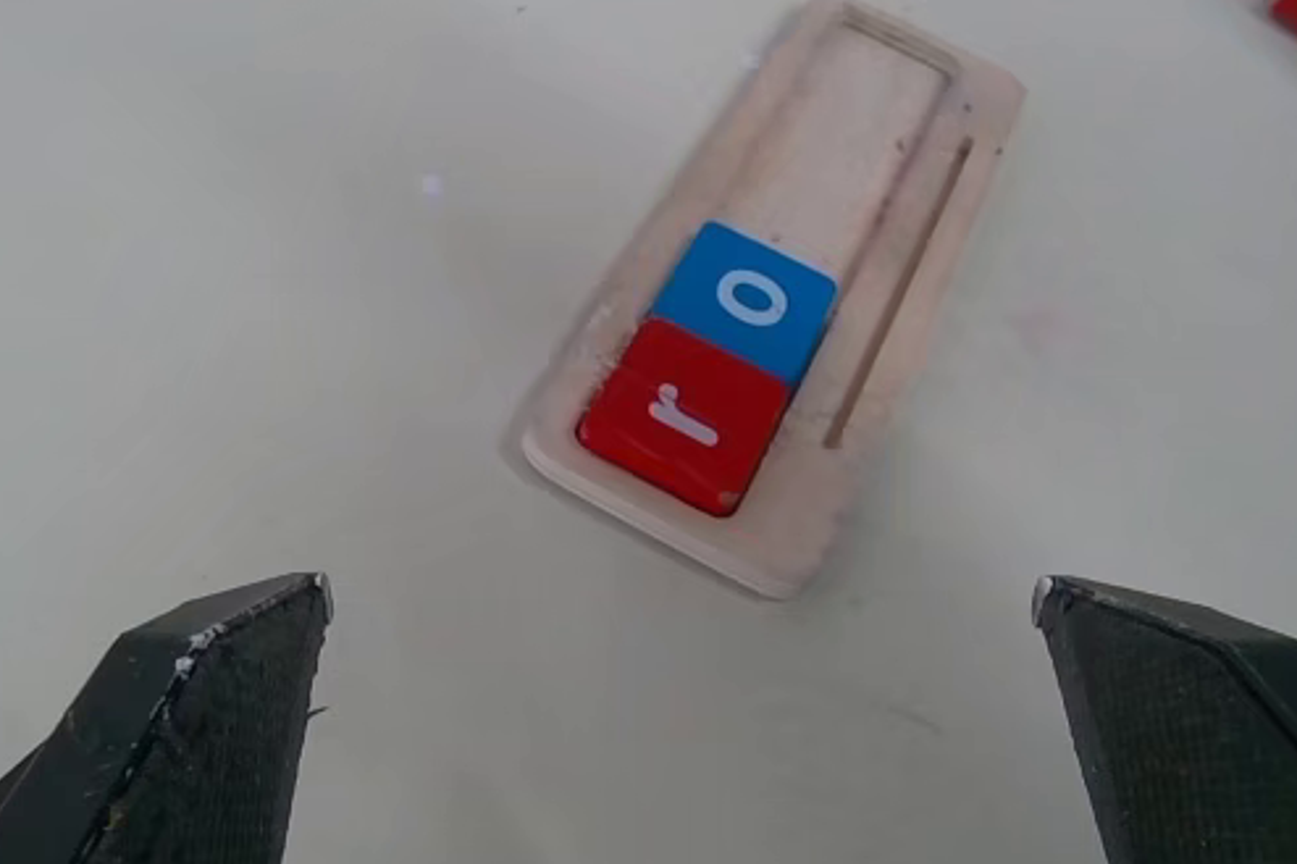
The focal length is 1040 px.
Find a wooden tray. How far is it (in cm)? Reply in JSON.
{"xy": [857, 151], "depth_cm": 24.9}
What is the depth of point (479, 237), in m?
0.21
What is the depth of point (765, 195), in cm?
23.3
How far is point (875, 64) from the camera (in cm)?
26.6
